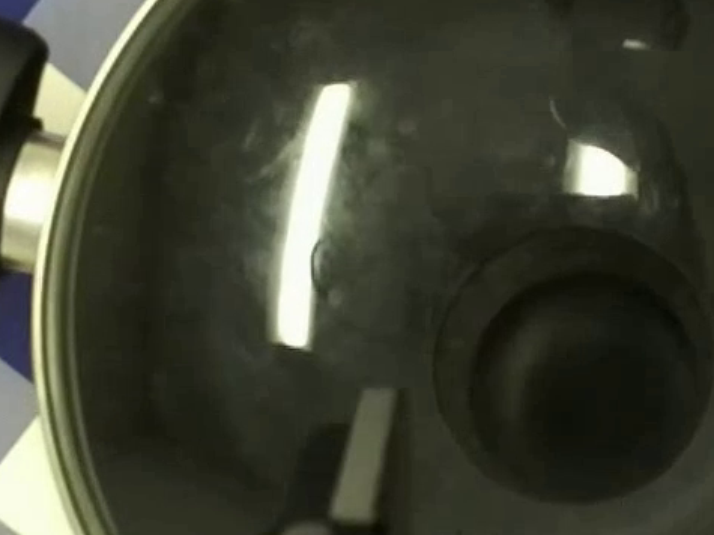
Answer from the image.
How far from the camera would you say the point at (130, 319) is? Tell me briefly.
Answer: Maybe 11.5 in.
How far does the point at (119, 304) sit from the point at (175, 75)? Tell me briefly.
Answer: roughly 2.4 in
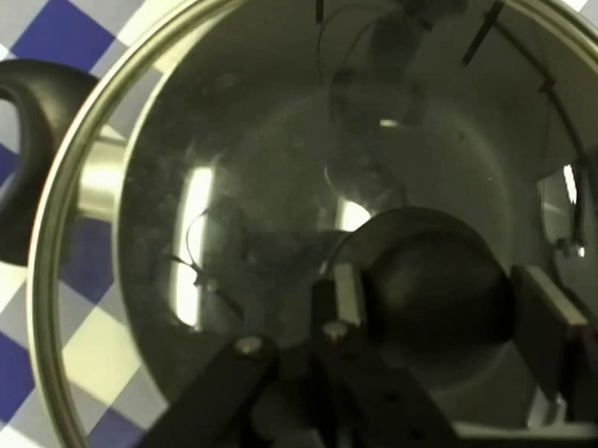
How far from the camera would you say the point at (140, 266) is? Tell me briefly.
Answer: Maybe 9.0 in.
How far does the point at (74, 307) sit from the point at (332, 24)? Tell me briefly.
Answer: roughly 8.8 in
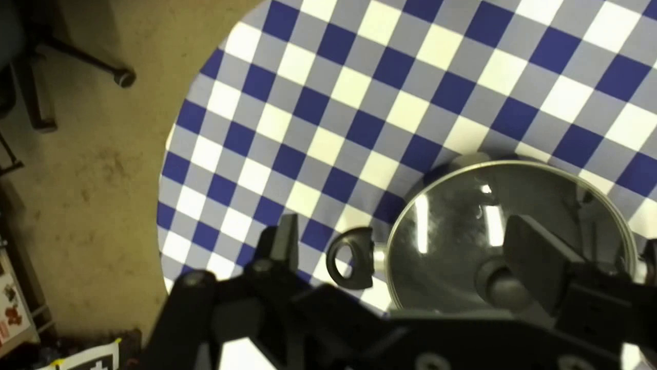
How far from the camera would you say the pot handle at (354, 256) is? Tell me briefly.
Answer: Maybe 17.8 in.
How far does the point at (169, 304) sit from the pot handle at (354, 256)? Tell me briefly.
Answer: roughly 14.4 in
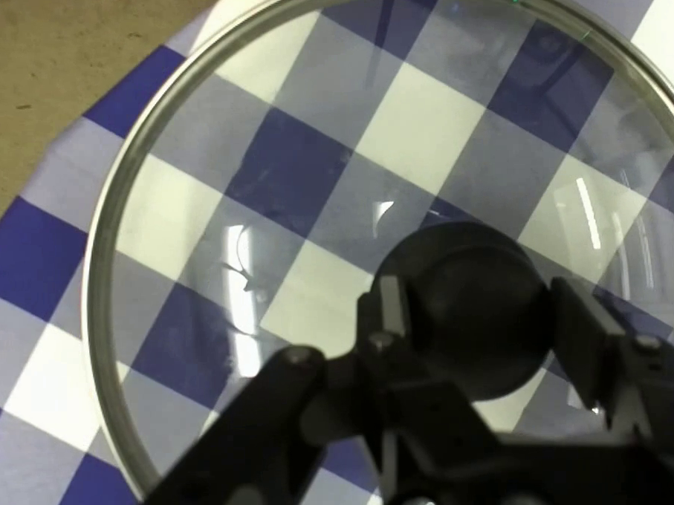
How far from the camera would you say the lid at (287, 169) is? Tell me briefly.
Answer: Maybe 9.3 in.
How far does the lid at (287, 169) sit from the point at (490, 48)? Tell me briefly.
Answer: roughly 3.9 in
